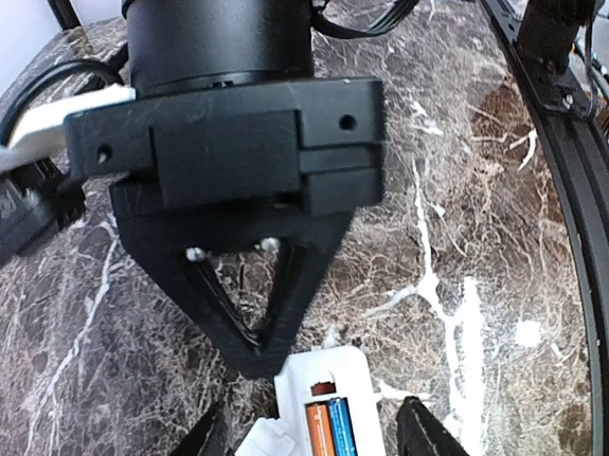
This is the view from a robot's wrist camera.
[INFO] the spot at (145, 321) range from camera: 21.3 centimetres
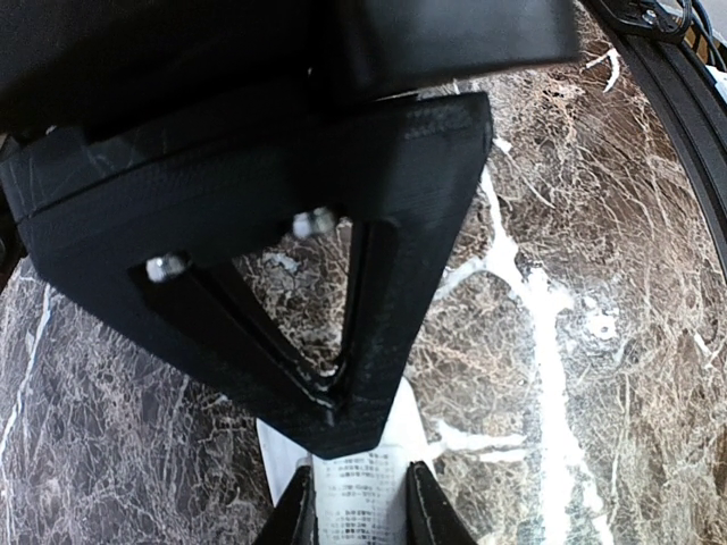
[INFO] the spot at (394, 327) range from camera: 6.1 centimetres
